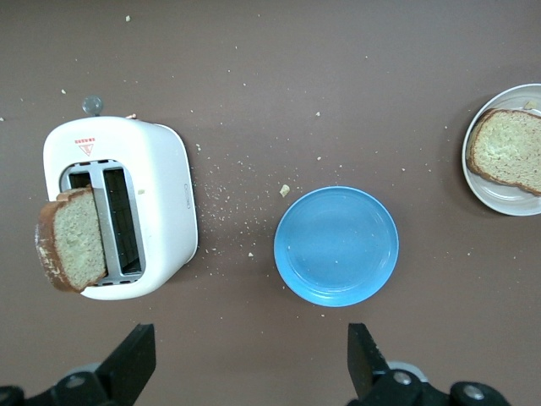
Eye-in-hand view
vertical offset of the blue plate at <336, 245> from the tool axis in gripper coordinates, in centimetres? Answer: down 3.6cm
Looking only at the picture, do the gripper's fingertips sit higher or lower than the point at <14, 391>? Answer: higher
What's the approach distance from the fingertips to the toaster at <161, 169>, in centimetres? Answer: about 24.8cm
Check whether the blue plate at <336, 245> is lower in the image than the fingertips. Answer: no
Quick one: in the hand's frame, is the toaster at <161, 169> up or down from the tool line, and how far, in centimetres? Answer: up 8.7cm
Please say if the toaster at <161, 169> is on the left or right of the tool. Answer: left
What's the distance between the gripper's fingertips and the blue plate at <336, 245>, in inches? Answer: about 15.6in
